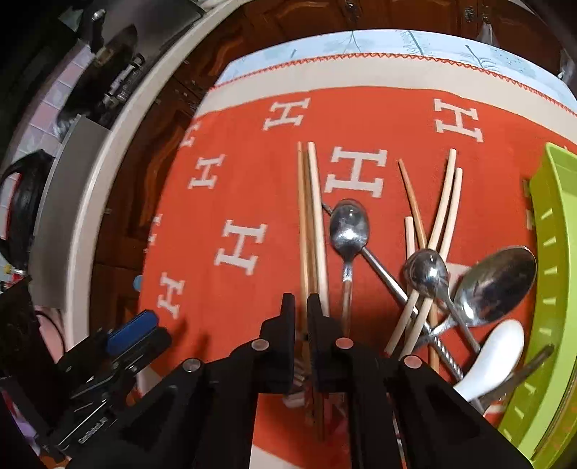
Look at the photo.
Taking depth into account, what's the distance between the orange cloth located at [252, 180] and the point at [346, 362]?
18.1 cm

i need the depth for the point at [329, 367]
7.2 cm

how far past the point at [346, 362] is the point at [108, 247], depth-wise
21.6 cm

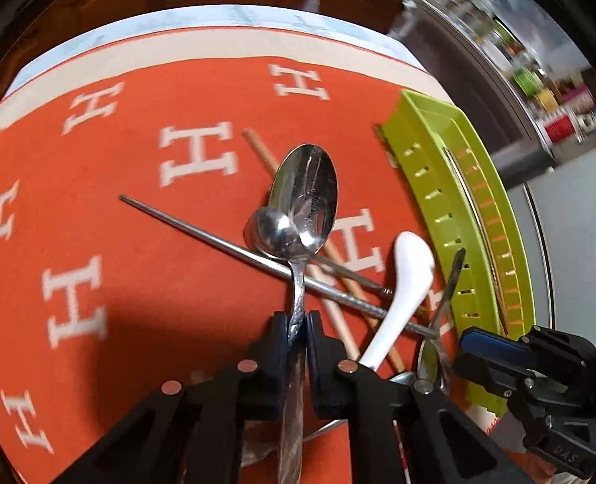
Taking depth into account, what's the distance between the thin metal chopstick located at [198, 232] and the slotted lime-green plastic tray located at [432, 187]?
15.8 cm

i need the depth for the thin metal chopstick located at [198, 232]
11.9 cm

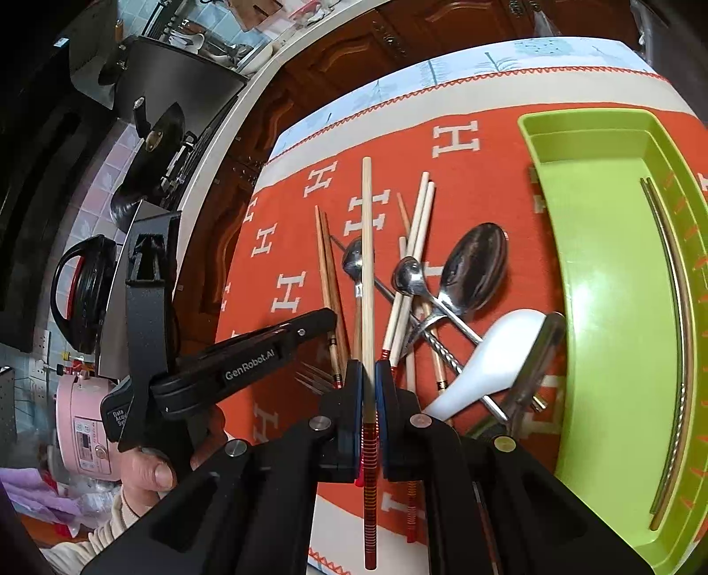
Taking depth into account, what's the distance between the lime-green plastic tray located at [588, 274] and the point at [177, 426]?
26.7 cm

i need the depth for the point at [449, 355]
16.3 cm

